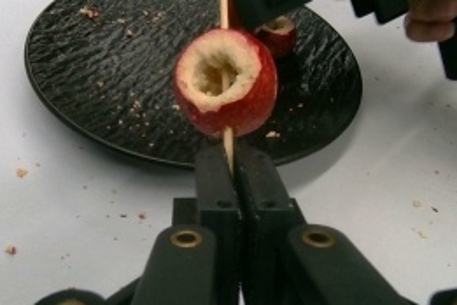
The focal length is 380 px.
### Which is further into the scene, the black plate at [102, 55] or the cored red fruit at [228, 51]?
Of the pair the black plate at [102, 55] and the cored red fruit at [228, 51], the one farther out is the black plate.

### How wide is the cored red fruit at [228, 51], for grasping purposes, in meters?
The true width of the cored red fruit at [228, 51] is 0.026 m.

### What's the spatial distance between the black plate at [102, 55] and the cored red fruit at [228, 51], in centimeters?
Straight-line distance, the black plate at [102, 55] to the cored red fruit at [228, 51]: 16.0 cm.

